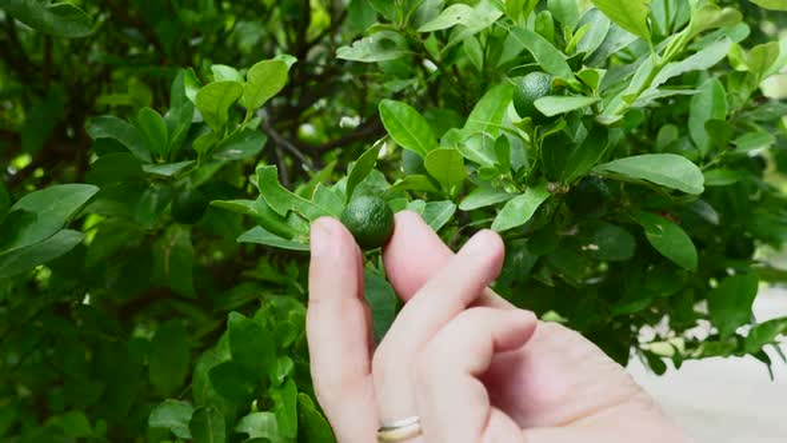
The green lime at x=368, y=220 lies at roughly 551 millimeters from the camera.
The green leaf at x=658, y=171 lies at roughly 582 millimeters from the camera.
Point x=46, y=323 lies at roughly 773 millimeters from the camera.
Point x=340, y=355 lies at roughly 539 millimeters from the camera.
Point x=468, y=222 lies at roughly 701 millimeters from the camera.
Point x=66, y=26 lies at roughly 574 millimeters from the camera.
